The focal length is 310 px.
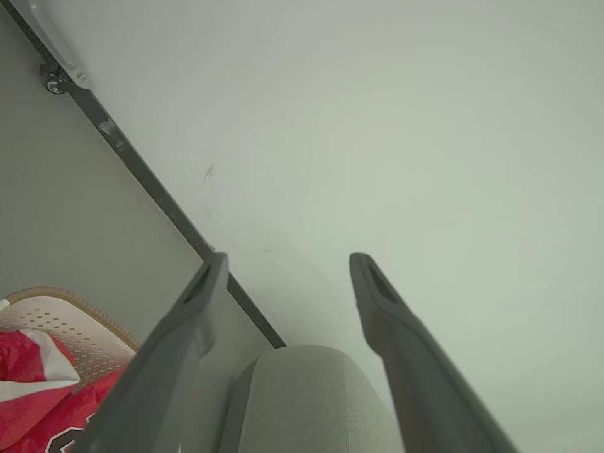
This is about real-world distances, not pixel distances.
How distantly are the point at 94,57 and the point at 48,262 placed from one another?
0.451 meters

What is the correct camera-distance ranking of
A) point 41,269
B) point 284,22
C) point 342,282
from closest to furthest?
1. point 41,269
2. point 284,22
3. point 342,282

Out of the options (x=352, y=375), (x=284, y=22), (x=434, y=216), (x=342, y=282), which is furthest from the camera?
(x=342, y=282)

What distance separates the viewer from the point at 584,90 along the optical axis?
0.636m

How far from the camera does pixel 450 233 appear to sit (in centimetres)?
82.8

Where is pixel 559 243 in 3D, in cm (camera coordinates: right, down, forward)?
(69.9, 4.5, 81.9)

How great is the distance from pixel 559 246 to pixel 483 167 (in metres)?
0.350

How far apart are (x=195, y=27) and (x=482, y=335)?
120.2 cm

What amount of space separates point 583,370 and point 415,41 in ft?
4.354

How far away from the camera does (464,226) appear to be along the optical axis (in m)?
0.815

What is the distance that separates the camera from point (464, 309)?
968 mm

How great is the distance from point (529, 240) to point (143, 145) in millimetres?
1035

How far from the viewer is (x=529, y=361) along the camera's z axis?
1084 millimetres

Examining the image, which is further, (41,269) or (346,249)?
(346,249)

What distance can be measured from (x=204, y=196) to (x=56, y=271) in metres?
0.378

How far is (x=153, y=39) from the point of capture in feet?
2.063

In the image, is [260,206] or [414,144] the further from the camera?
[260,206]

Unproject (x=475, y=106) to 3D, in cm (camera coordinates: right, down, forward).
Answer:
(37.7, -26.0, 67.0)

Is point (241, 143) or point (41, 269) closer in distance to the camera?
point (41, 269)

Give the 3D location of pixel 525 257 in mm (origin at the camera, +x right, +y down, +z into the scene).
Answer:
(629, 88, 852)

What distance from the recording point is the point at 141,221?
0.751 m

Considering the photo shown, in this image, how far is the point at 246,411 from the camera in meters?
0.668

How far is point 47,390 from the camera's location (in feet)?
1.092
